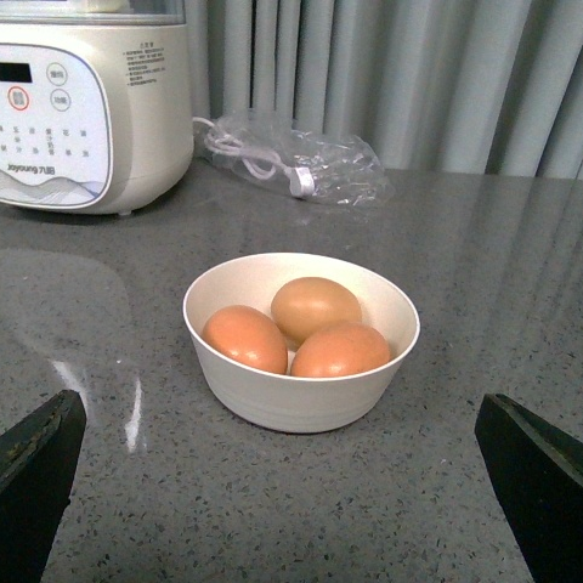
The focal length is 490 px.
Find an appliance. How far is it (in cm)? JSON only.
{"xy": [68, 102], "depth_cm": 38.2}
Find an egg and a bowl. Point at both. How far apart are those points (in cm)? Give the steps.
Egg: at (238, 330), depth ≈ 24.0 cm
Bowl: at (276, 401), depth ≈ 21.8 cm
Difference in the image plane ≈ 3.5 cm
Depth difference = 24.0 - 21.8 = 2.2 cm
Straight-line distance = sqrt(difference in the image plane^2 + depth difference^2) = sqrt(3.5^2 + 2.2^2) = 4.1 cm
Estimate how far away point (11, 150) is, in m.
0.41
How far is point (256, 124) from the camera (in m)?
0.59
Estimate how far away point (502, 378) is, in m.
0.28
